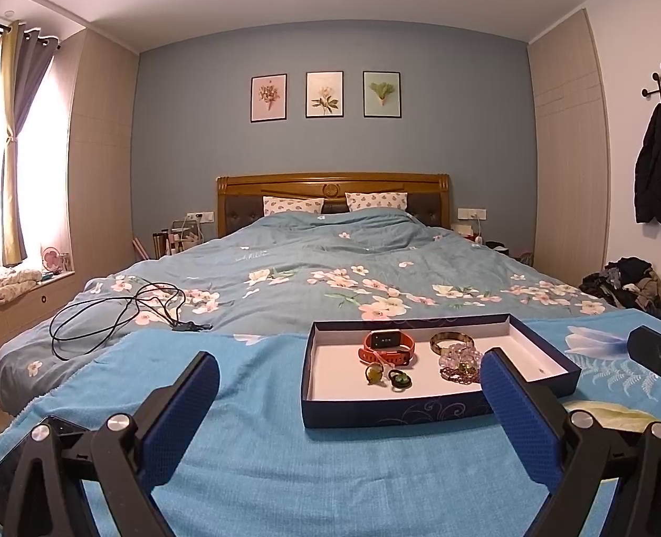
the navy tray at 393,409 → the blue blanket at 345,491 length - 4 inches
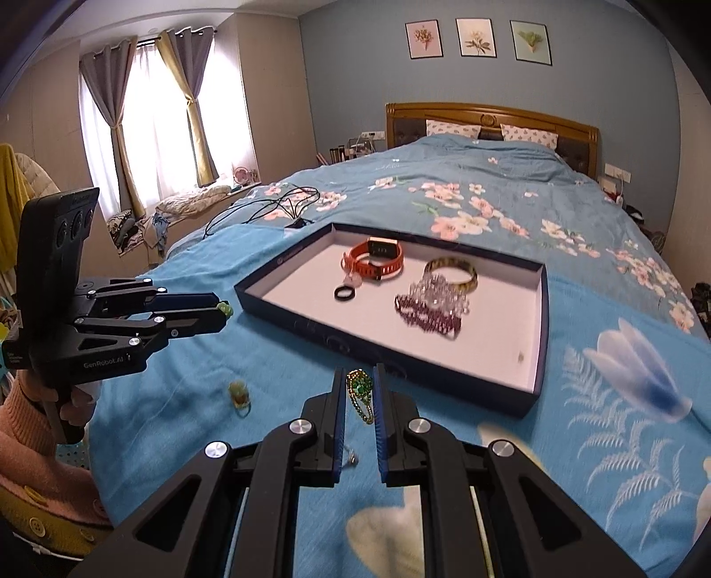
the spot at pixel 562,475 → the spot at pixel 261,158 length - 109 inches
